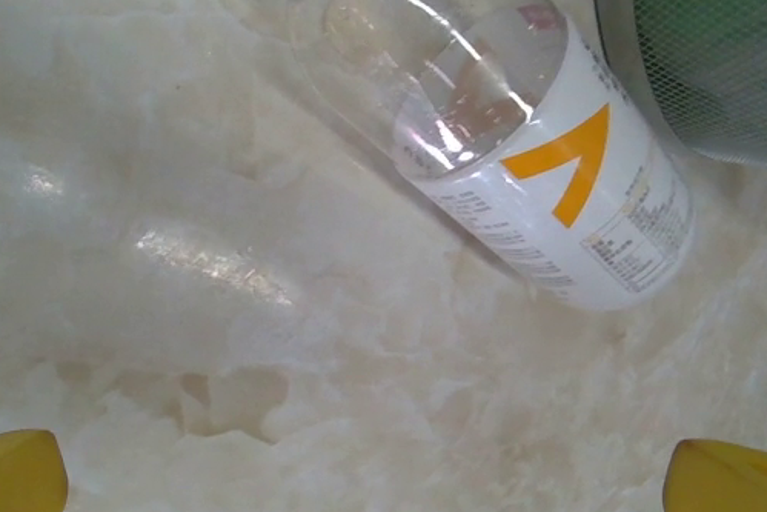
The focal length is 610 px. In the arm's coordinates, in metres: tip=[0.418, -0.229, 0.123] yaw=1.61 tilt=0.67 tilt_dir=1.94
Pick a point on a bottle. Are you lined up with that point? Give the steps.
Bottle: at (426, 33)
Where the gripper would land if lowered vertically: (148, 288)
Gap right in the picture ≈ 0.063 m
Gap up in the picture ≈ 0.072 m
Picture right, in the arm's axes = (cos(yaw), sin(yaw)) = (cos(1.61), sin(1.61)) = (-0.039, 0.999)
Picture up, in the arm's axes = (-sin(yaw), cos(yaw)) = (-0.999, -0.039)
Move = gap right * picture right + gap up * picture up = 0.063 * (-0.039, 0.999) + 0.072 * (-0.999, -0.039) = (-0.074, 0.060) m
Target = tip + move = (0.418, -0.229) + (-0.074, 0.060) = (0.344, -0.169) m
Length of the move = sqrt((-0.074)^2 + 0.060^2) = 0.095 m
Lined up (within 0.02 m)? 0.095 >= 0.02, so no
